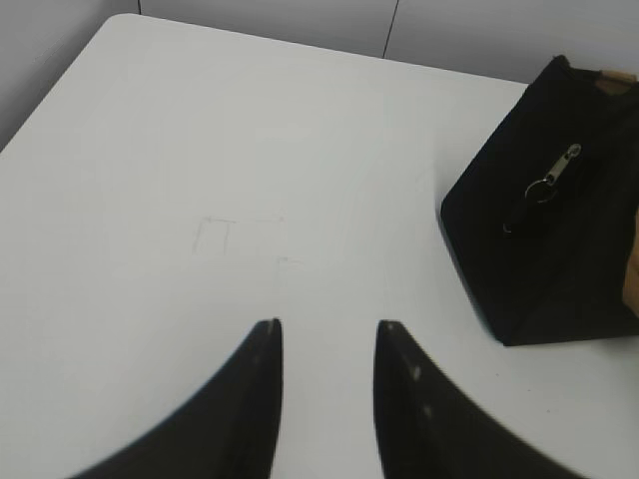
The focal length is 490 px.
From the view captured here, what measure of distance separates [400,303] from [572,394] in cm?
14.5

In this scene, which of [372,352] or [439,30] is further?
[439,30]

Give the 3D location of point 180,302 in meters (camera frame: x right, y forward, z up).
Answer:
(-0.106, 0.365, -0.058)

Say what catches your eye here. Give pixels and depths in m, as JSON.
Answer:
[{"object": "table", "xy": [251, 150], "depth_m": 0.499}]

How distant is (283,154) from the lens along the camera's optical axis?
502 millimetres

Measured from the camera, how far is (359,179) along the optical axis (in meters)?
0.498

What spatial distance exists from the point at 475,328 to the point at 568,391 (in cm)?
8.0

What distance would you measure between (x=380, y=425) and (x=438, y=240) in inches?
14.51

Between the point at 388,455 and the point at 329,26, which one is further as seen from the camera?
the point at 329,26

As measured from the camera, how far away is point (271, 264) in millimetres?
404

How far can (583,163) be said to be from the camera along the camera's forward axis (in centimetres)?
32.6

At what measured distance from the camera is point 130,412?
0.307 metres

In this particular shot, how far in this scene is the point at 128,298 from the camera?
0.360 meters

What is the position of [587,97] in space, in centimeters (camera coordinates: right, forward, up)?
(17.2, 32.1, 8.3)

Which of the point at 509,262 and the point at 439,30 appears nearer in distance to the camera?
the point at 509,262

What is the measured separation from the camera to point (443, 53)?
0.719 metres

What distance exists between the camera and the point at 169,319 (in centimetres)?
35.4

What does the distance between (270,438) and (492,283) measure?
339mm
